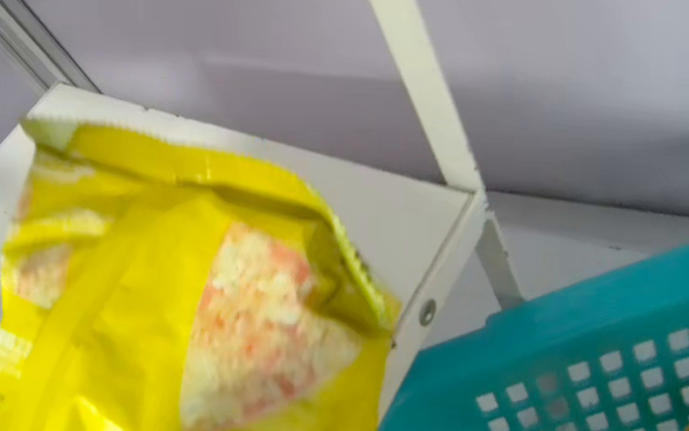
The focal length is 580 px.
Question: Depth of the spot at pixel [579, 359] from the viewer? Roughly is fine.
Answer: 0.21 meters

Question: Which is the more distant of the spot at pixel [543, 416] and the spot at pixel [262, 302]?
Answer: The spot at pixel [543, 416]

Question: Where along the depth axis is the spot at pixel [44, 204], counting from the camera? Roughly is fine.
Answer: 0.12 meters

Question: the depth at the spot at pixel [547, 414]? Roughly is fine.
Answer: 0.22 meters

Question: What's the depth of the spot at pixel [41, 58] in this frame? Roughly is fine.
Answer: 0.50 meters

Question: What's the range from the camera to the spot at pixel [665, 336]? Roughly is fine.
Answer: 0.20 meters

